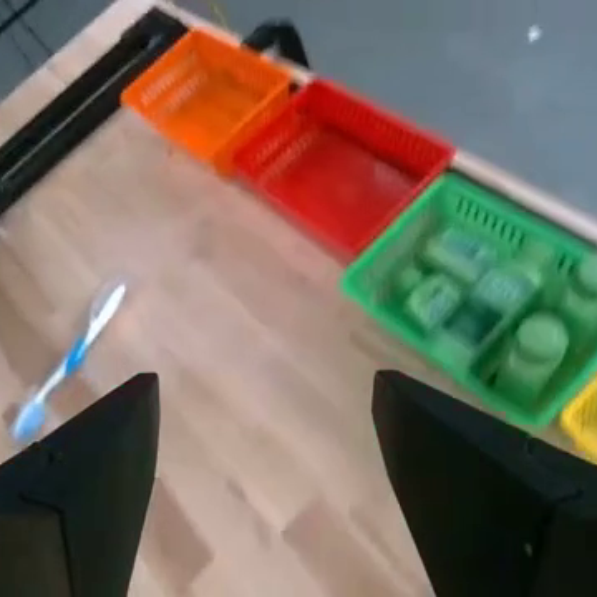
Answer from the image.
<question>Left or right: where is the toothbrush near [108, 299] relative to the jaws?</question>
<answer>Left.</answer>
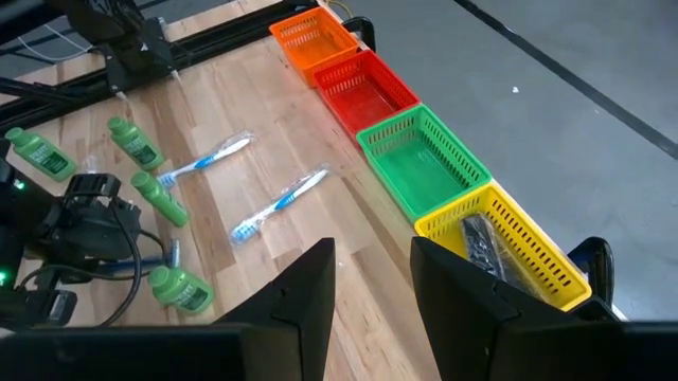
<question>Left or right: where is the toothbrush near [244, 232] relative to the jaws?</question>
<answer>Left.</answer>
